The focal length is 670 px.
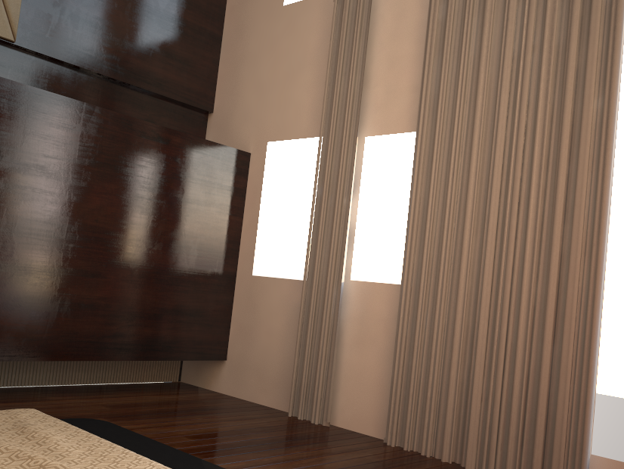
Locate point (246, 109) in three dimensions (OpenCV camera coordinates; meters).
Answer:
(-0.58, -1.10, 5.92)

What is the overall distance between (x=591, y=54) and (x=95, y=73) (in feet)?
12.1

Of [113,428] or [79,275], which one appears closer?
[113,428]

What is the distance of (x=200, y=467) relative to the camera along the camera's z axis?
218 cm

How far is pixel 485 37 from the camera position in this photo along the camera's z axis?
426 cm

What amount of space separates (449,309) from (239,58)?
3.16m

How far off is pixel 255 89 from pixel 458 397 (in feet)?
10.5

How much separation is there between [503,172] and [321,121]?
1.58 m

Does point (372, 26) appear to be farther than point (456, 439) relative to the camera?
Yes

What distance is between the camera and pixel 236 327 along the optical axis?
5.63 metres

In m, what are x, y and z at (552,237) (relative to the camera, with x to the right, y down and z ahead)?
(1.36, 0.02, 3.78)

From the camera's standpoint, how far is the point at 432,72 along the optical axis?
456 centimetres

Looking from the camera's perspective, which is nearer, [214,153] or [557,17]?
[557,17]

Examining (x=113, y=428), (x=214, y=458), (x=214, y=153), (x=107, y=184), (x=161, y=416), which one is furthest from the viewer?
(x=214, y=153)

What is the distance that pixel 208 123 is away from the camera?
627 cm

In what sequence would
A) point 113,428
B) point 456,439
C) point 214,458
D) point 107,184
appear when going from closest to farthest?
point 113,428 → point 214,458 → point 456,439 → point 107,184

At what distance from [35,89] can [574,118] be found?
11.1 feet

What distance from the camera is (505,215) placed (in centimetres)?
404

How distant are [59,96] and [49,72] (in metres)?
0.76

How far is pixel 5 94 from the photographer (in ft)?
14.0

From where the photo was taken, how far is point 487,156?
166 inches

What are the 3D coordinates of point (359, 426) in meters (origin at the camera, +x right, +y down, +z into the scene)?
(0.33, 1.33, 4.64)

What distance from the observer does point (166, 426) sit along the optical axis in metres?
4.19
